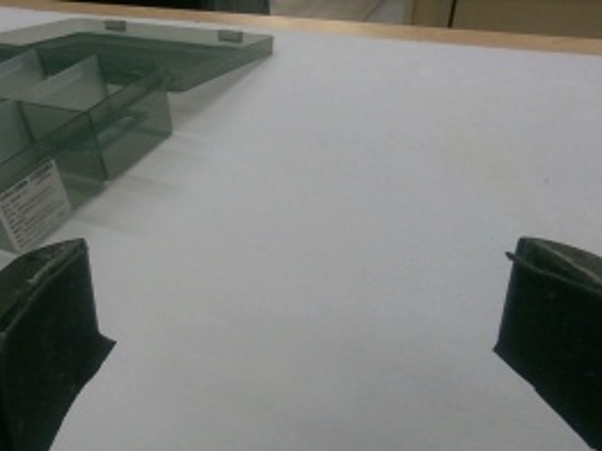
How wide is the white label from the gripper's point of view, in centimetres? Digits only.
3.3
